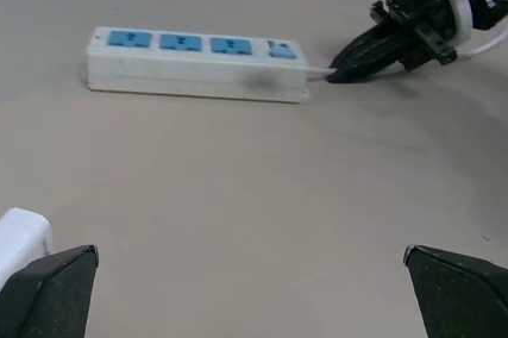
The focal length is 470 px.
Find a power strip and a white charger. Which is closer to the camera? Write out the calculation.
Power strip: pixel (129, 61), depth ≈ 35.2 cm
White charger: pixel (18, 239), depth ≈ 19.3 cm
Depths: 19.3 < 35.2
Answer: white charger
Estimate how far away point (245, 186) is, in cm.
29.4
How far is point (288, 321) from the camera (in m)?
0.219
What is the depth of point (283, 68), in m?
0.368
